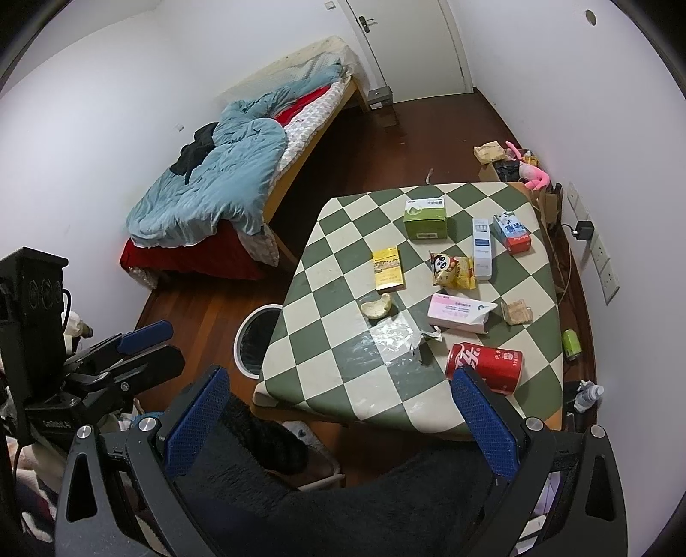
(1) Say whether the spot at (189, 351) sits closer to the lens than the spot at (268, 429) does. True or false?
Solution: false
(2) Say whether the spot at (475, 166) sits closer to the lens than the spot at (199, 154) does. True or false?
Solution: true
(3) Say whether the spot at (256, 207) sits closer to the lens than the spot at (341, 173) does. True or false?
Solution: true
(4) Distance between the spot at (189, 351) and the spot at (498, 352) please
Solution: That's roughly 5.0 ft.
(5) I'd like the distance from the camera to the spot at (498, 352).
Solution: Looks like 1.0 ft.
